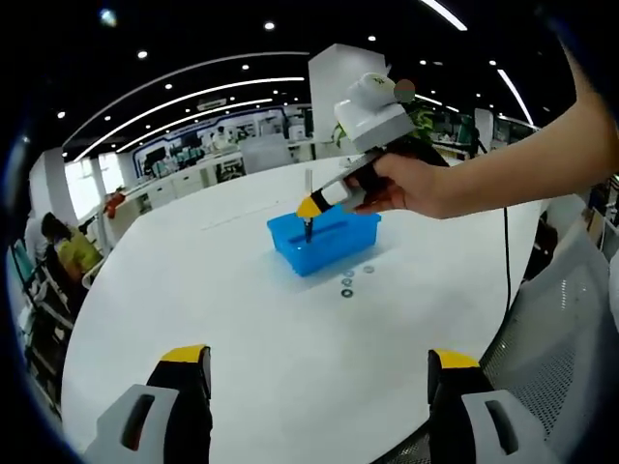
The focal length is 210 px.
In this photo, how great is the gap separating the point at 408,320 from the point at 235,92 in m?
5.820

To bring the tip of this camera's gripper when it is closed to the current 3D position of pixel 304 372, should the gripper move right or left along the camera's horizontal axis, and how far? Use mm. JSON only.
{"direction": "left", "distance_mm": 21}

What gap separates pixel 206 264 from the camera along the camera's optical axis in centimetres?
35.2

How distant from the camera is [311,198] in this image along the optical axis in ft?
0.776

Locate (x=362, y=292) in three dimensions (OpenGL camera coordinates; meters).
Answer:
(0.056, -0.058, -0.268)

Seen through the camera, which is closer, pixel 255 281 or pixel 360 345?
pixel 360 345

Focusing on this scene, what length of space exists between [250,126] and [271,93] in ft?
3.548

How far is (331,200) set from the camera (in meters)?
0.219

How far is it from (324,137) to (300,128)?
0.467 metres

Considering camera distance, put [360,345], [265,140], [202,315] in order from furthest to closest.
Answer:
[265,140] > [202,315] > [360,345]

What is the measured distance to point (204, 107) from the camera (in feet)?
12.149

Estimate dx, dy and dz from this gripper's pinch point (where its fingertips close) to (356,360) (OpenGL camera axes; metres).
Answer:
(0.033, -0.056, -0.073)

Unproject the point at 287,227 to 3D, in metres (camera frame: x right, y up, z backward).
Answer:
(-0.062, 0.041, -0.373)

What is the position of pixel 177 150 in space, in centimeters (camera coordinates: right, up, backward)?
(-371.5, 257.8, -383.4)

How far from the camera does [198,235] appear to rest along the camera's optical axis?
0.461 meters

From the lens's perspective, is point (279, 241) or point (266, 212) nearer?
point (279, 241)

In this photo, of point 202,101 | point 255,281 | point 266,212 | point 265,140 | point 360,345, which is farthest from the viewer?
point 202,101

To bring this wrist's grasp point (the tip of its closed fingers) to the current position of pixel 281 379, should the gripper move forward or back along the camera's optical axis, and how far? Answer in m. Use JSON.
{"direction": "forward", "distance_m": 0.059}

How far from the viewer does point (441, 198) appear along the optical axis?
0.522 feet

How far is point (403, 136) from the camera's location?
162mm

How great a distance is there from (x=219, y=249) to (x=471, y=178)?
0.434 m

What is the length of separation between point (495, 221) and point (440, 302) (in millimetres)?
386

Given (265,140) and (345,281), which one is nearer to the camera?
(345,281)

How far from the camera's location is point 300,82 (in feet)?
12.675

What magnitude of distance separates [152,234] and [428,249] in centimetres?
80.3

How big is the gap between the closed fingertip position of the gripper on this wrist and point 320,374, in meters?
0.092

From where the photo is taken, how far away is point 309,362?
190mm
